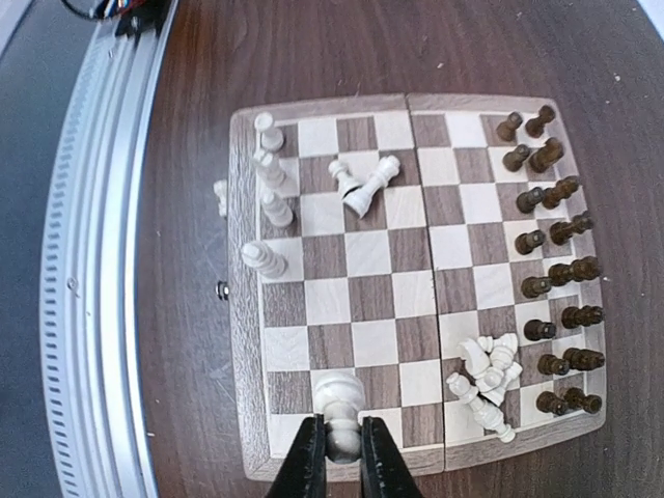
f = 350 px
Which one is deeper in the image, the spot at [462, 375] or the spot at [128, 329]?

the spot at [128, 329]

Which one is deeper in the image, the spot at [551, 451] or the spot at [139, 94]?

the spot at [139, 94]

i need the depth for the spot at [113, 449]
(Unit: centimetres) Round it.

24 centimeters

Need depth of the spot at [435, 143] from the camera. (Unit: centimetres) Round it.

25 centimeters

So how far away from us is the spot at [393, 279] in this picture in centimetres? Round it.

23 centimeters

